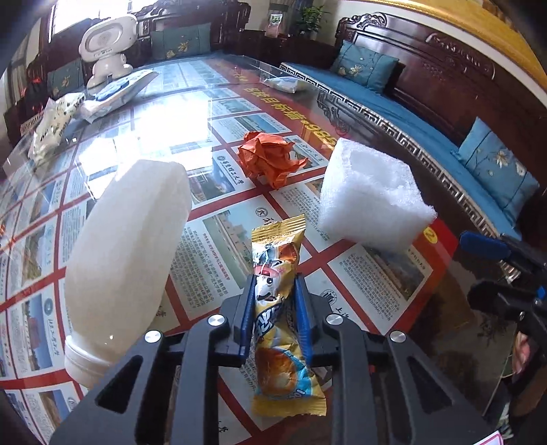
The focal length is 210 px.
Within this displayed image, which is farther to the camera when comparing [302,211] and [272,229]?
[302,211]

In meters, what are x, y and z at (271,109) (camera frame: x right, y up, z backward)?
(-0.006, 0.202, -0.316)

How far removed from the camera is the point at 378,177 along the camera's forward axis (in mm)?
145

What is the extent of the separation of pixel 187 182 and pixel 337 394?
12.8 cm

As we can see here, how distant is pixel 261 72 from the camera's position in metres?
0.516

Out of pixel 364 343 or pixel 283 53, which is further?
pixel 283 53

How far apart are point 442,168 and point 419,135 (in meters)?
0.259

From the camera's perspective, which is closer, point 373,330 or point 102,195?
point 102,195

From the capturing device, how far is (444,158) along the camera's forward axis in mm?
621

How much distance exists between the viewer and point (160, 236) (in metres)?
0.100

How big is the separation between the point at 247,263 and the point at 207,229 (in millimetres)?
42

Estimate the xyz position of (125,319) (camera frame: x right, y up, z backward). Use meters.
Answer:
(-0.065, -0.039, -0.069)

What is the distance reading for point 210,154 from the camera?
0.695ft

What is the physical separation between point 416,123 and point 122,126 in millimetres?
1222

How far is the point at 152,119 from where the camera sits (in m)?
0.255

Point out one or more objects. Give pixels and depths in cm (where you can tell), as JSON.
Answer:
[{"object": "yellow snack wrapper", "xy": [279, 308], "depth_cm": 9.6}, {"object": "white plastic bottle", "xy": [127, 253], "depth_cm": 7.9}, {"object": "glass tabletop", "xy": [393, 281]}]

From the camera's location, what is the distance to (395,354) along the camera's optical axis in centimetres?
5.4

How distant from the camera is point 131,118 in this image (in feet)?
0.834
